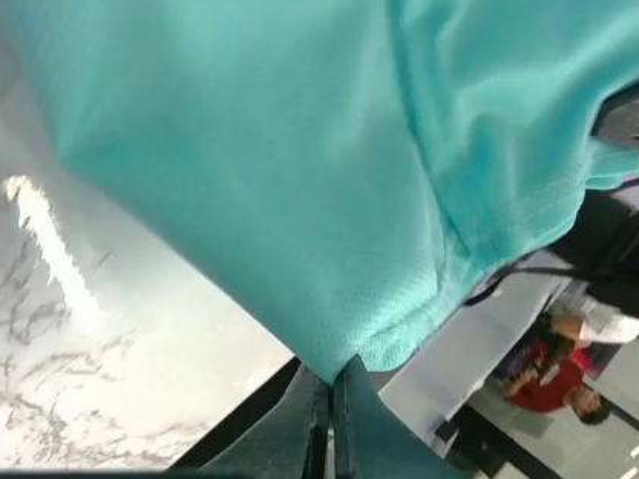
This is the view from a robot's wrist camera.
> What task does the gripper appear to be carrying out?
Handling or folding fabric
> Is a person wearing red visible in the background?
Yes, a person wearing red is visible in the background.
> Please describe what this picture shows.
A gripper holds the edge of a turquoise piece of fabric beside a glossy white marbled surface, with a person in red visible in the background.
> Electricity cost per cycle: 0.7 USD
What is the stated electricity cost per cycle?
0.7 USD
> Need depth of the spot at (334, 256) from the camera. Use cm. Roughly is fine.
15 cm
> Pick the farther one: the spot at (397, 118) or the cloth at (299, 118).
the spot at (397, 118)
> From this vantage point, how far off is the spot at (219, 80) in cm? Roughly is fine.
14 cm
